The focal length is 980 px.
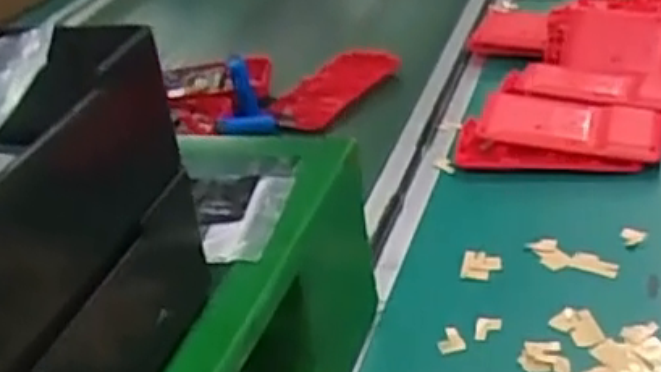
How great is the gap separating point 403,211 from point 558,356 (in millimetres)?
176

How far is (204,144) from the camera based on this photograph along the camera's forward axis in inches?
19.34

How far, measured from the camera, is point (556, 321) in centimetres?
50.5

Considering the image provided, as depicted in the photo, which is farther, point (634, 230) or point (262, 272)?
point (634, 230)

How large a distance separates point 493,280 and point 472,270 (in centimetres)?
1.4

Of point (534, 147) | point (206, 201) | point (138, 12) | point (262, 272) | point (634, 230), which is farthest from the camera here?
point (138, 12)

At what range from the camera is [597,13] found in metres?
0.785

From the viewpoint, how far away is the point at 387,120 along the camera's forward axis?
79.6cm

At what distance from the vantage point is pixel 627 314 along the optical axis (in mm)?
504

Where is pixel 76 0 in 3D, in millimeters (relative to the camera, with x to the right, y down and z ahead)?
(-310, -226, 1226)

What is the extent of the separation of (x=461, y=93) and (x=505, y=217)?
22.9 cm

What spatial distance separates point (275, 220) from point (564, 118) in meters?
0.297

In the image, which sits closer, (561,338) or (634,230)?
(561,338)

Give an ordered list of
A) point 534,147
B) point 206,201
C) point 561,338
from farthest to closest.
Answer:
point 534,147 > point 561,338 > point 206,201

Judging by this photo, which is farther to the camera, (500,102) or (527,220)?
(500,102)

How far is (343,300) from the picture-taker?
481 millimetres

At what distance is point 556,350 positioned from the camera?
0.484 m

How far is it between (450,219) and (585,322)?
0.129 metres

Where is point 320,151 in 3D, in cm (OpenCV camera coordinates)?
(-0.5, -1.7, 48.5)

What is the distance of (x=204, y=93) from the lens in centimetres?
79.2

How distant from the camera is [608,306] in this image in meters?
0.511

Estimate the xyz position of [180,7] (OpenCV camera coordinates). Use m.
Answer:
(-0.206, -0.245, 1.366)

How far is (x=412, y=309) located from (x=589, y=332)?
0.308 ft
